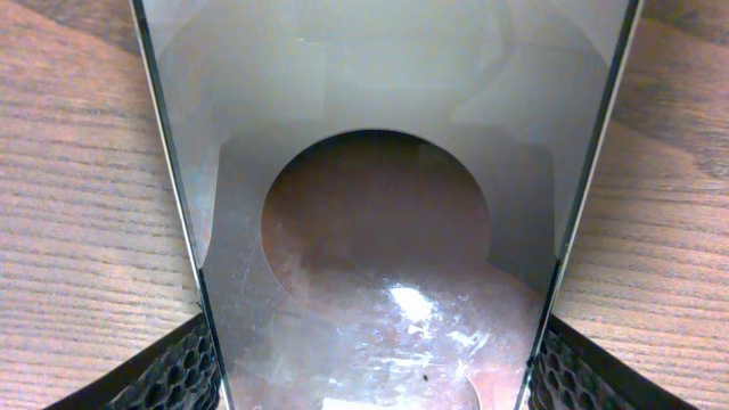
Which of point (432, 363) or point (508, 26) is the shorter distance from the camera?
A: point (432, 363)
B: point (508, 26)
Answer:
B: point (508, 26)
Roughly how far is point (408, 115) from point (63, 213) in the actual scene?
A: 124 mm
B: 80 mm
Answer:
B: 80 mm
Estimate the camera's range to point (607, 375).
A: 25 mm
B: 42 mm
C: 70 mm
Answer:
C: 70 mm
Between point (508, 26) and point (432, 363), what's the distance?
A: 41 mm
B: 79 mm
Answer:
B: 79 mm
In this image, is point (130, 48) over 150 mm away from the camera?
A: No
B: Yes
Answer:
A: No
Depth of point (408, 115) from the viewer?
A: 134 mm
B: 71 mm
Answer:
B: 71 mm
